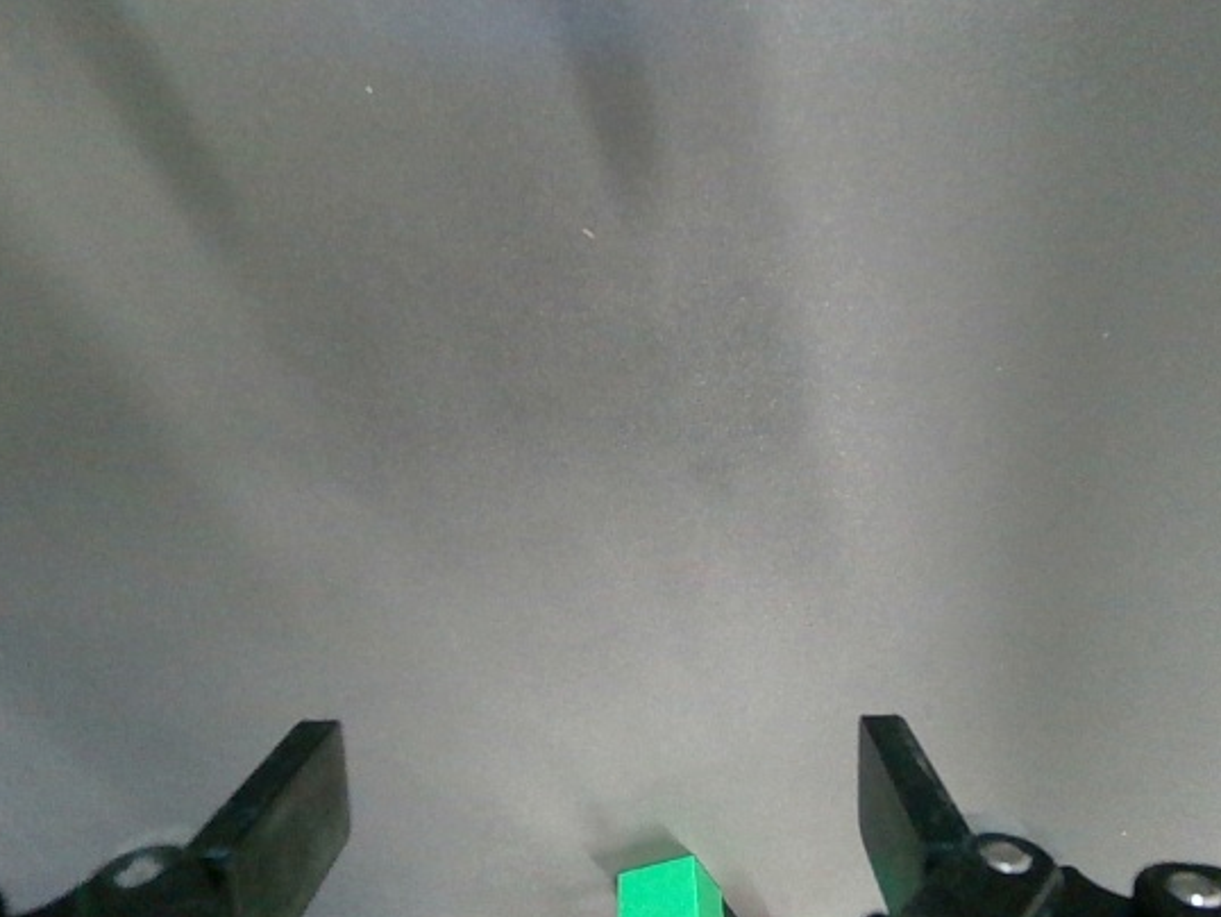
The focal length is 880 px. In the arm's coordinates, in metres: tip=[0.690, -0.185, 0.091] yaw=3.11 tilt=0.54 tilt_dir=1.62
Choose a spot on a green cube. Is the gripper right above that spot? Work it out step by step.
Green cube: at (670, 904)
Spot straight below the gripper: (604, 469)
Gap right in the picture ≈ 0.016 m
Gap up in the picture ≈ -0.212 m
Picture right, in the arm's axes = (cos(yaw), sin(yaw)) = (cos(3.11), sin(3.11)) = (-1.000, 0.032)
Picture up, in the arm's axes = (-sin(yaw), cos(yaw)) = (-0.032, -1.000)
Move = gap right × picture right + gap up × picture up = 0.016 × (-1.000, 0.032) + (-0.212) × (-0.032, -1.000) = (-0.009, 0.213) m
New position = tip + move = (0.690, -0.185) + (-0.009, 0.213) = (0.681, 0.028) m
Length of the move = √((-0.009)² + 0.213²) = 0.213 m
Lined up (within 0.02 m)? 0.213 ≥ 0.02, so no
